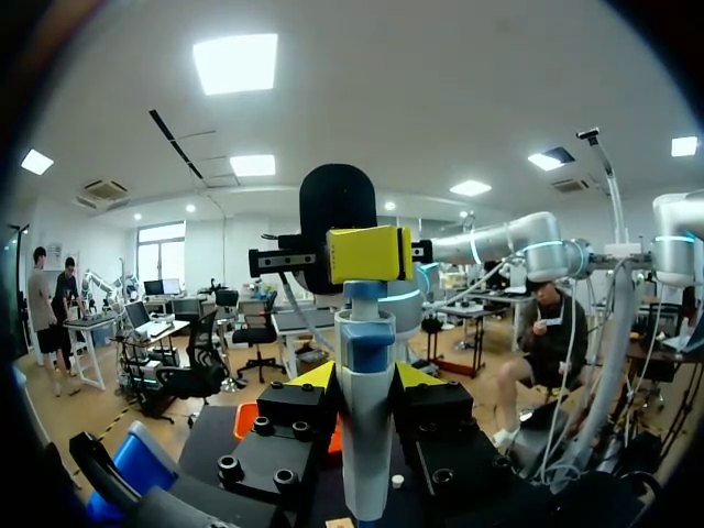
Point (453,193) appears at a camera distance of 173.4 in.
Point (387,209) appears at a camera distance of 210.2 in.
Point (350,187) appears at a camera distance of 7.5 in.
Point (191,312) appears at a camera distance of 159.7 in.
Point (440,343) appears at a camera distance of 135.8 in.
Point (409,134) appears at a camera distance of 88.6 in.
